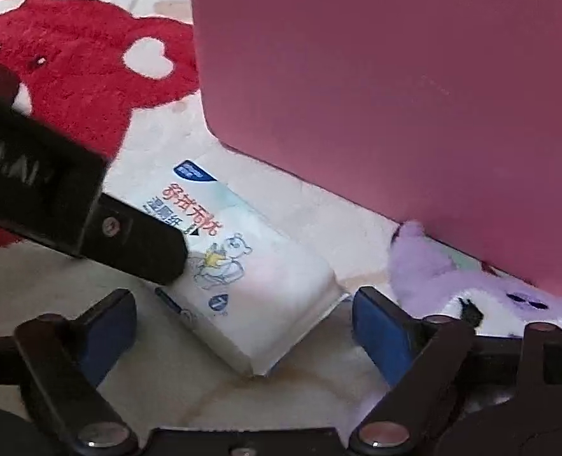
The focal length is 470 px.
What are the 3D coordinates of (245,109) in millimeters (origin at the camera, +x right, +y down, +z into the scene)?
(-14, -48, 189)

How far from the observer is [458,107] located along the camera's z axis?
13.6 centimetres

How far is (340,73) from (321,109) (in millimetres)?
19

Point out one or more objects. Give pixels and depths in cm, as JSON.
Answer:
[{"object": "pink box", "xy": [440, 105], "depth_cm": 14.0}, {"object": "white wet-wipe pack", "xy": [249, 278], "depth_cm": 14.9}, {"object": "purple plush", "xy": [534, 310], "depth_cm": 12.6}]

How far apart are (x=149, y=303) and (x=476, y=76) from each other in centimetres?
12.9

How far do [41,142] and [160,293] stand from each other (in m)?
0.08

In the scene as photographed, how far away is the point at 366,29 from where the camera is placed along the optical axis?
134 millimetres

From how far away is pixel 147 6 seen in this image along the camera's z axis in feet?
0.96

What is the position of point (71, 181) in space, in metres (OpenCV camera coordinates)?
(-0.040, -0.009, 0.084)

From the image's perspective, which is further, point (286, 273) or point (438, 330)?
point (286, 273)

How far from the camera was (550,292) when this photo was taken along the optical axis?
166 mm

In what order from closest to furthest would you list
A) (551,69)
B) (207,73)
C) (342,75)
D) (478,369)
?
(478,369) < (551,69) < (342,75) < (207,73)

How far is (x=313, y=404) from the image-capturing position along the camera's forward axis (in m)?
0.14

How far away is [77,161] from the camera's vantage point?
83 mm

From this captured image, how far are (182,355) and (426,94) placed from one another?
11.4 cm

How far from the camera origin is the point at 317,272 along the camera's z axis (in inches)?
6.00

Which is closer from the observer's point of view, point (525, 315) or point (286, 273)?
point (525, 315)

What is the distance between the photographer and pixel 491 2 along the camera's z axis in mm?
107
